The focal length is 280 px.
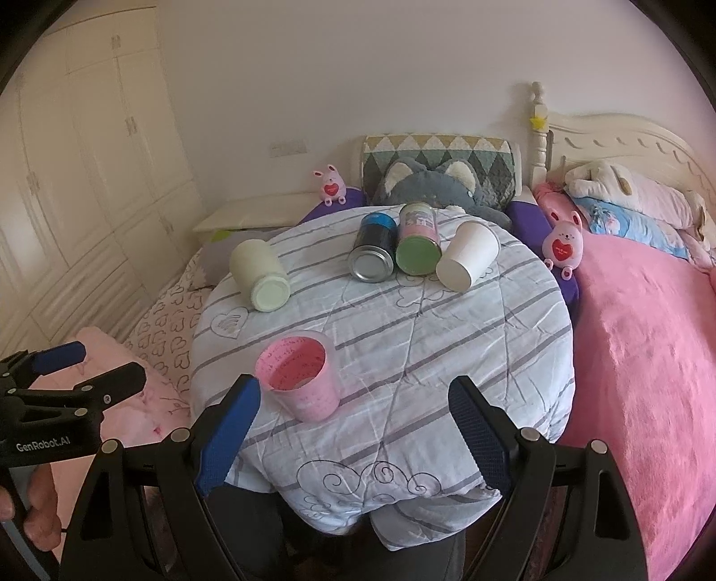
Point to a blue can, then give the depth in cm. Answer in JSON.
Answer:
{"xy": [372, 254], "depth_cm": 36.2}

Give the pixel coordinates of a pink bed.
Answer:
(640, 357)

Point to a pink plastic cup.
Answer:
(300, 380)

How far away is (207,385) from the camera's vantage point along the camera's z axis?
29.3 cm

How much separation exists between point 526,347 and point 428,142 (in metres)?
1.060

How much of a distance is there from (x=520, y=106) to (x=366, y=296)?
1203 mm

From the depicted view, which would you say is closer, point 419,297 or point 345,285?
point 419,297

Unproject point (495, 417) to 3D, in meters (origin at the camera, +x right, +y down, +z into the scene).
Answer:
(0.047, 0.037, 0.079)

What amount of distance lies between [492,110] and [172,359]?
1.729 meters

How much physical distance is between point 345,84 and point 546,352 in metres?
1.394

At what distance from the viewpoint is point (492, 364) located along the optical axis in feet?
0.833

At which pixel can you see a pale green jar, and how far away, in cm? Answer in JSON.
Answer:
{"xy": [262, 275], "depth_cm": 34.4}

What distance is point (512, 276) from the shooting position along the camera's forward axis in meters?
0.354

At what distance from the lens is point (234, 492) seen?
0.340m

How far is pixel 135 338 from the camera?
107.9 cm

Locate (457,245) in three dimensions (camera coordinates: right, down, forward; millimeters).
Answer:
(134, -79, 335)

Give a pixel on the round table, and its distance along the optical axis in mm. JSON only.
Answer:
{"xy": [447, 357], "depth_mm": 271}

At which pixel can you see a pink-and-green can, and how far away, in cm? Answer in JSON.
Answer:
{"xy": [418, 246], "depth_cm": 35.9}

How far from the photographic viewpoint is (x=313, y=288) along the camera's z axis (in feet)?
1.311

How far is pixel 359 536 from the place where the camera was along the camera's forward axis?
1.016 ft

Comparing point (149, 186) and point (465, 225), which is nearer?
point (465, 225)

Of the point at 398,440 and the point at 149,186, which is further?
the point at 149,186

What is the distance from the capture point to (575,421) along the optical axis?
0.422 metres
